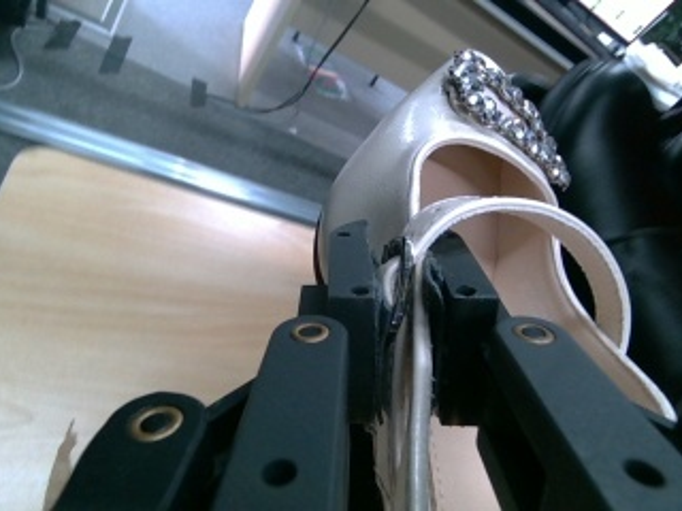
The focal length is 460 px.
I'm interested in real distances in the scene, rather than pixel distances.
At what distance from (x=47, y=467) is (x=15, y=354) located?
65 mm

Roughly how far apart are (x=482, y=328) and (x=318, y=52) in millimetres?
1491

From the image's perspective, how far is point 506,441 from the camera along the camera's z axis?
7.4cm

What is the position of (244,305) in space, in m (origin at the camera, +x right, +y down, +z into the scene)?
(-0.075, 0.039, 0.359)

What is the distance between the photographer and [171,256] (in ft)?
1.14

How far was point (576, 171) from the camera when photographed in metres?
0.26

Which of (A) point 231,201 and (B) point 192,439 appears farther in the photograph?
(A) point 231,201

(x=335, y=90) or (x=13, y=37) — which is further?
(x=335, y=90)

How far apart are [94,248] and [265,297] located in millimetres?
128

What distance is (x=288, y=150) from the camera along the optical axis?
158.7 centimetres

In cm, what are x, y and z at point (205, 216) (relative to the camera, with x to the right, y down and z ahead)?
(-11.3, -3.3, 38.7)

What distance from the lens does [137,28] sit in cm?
149.7

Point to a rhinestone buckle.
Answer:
(506,101)

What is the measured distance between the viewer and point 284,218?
138.9 centimetres

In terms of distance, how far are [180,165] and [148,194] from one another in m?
0.97

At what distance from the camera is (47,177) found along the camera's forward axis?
12.88 inches

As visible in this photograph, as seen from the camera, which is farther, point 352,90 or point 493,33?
point 352,90

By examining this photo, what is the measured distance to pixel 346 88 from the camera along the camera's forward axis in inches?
80.47
